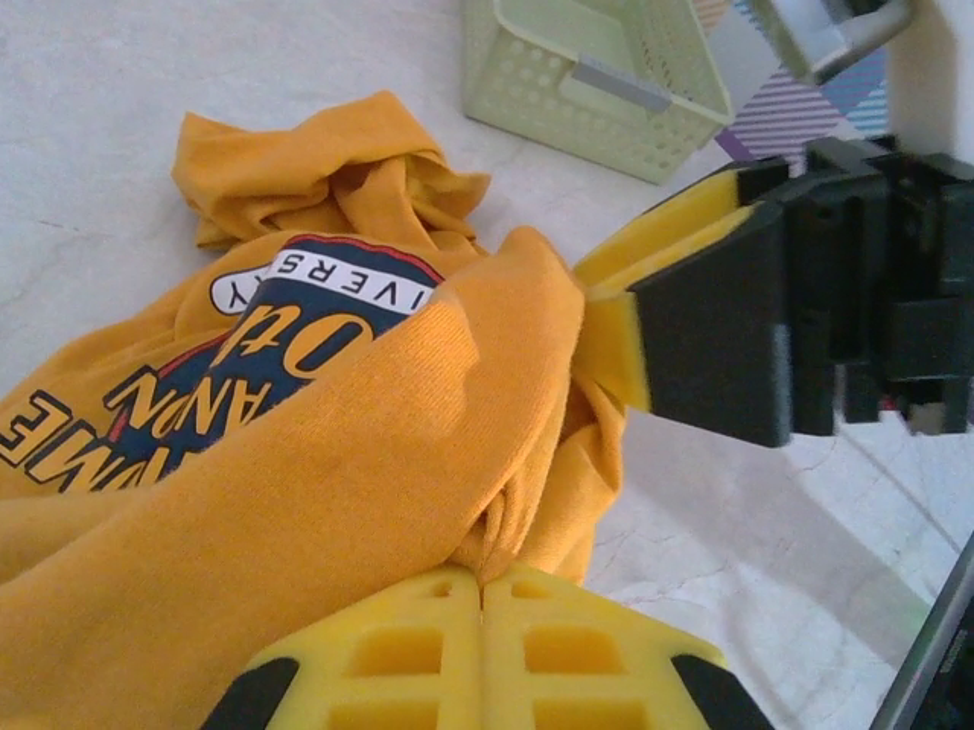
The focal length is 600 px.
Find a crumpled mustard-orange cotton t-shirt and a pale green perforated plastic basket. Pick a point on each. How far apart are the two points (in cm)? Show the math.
Crumpled mustard-orange cotton t-shirt: pixel (306, 487), depth ≈ 8.4 cm
Pale green perforated plastic basket: pixel (571, 107), depth ≈ 45.3 cm
Offset across the image ≈ 23.5 cm
Depth offset = 45.3 - 8.4 = 36.9 cm
Distance = √(offset across the image² + depth offset²) = √(23.5² + 36.9²) = 43.7 cm
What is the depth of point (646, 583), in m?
0.319
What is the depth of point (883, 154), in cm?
14.4
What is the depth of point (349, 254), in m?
0.247
